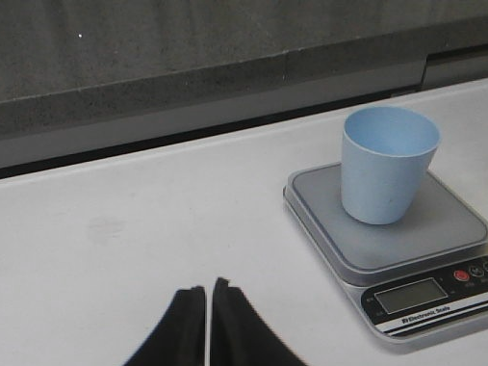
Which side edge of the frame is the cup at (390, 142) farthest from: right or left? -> left
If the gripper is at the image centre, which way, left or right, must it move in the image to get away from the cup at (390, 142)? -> left
